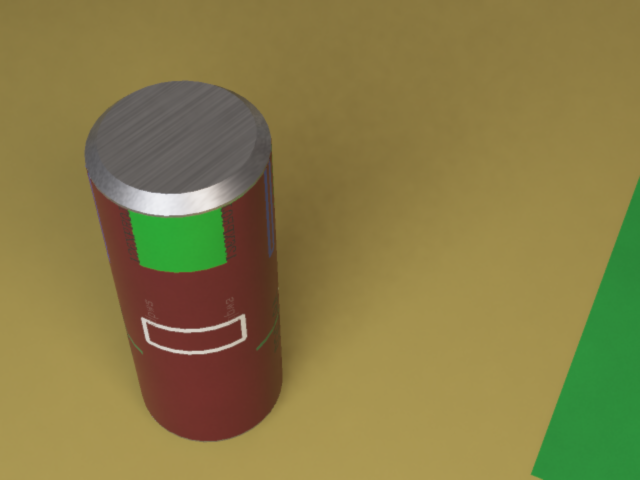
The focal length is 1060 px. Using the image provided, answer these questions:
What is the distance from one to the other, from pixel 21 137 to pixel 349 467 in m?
0.22

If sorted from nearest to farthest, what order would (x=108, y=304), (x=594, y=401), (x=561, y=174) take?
(x=594, y=401) < (x=108, y=304) < (x=561, y=174)

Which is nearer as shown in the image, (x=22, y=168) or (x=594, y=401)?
(x=594, y=401)

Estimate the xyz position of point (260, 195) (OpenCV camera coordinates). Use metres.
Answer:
(-0.017, -0.013, 0.299)

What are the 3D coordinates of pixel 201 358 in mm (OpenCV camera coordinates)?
(-38, 38, 338)

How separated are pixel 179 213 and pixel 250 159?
25mm

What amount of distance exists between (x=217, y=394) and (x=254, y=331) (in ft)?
0.10

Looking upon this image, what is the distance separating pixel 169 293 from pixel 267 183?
0.04m

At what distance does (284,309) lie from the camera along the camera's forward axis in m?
0.42

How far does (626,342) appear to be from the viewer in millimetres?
413

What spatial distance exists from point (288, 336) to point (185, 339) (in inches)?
3.57

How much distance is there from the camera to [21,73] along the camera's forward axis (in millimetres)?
512

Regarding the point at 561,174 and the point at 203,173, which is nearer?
the point at 203,173

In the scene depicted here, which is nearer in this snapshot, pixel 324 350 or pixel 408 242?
pixel 324 350

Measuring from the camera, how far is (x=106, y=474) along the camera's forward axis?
1.239 ft

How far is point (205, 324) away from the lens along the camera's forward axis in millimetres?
324

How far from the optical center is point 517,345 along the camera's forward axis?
0.41 m

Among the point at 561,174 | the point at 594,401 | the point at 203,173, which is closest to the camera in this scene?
the point at 203,173

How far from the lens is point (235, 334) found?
1.097 feet

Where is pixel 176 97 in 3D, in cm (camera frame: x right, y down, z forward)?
(-4.2, -4.1, 30.7)

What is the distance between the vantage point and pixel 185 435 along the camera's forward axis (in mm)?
380

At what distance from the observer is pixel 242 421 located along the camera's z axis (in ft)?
1.24
